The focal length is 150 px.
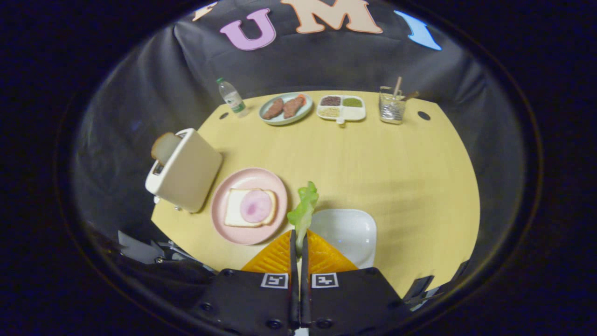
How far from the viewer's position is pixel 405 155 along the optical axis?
0.339 metres

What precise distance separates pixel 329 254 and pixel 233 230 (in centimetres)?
29.0

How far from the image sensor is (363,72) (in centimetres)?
49.2

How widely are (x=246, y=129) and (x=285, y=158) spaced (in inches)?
9.77

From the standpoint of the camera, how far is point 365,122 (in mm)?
431

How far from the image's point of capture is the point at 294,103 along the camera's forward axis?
1.704 feet

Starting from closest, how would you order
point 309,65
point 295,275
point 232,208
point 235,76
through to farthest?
1. point 295,275
2. point 232,208
3. point 309,65
4. point 235,76

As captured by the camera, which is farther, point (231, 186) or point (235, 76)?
point (235, 76)

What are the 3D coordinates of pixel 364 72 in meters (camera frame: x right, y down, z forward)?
(0.273, -0.514, 0.489)

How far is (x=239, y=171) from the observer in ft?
1.241

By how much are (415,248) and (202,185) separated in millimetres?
560

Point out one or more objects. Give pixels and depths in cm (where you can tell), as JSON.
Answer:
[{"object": "water bottle", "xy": [232, 97]}, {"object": "white tray", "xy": [350, 233], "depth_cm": 26.4}, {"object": "bread slice", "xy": [164, 146]}, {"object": "pink plate", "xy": [233, 226], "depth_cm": 30.8}, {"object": "cream toaster", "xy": [186, 170], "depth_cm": 31.2}, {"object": "yellow table", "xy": [373, 158], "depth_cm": 35.4}]

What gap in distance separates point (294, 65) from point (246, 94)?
36.7 centimetres

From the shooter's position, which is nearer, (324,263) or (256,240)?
(324,263)

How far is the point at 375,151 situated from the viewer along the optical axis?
1.192ft

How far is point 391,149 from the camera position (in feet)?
1.172

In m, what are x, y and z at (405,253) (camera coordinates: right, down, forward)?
(0.206, 0.181, 0.214)

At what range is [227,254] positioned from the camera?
0.282 metres
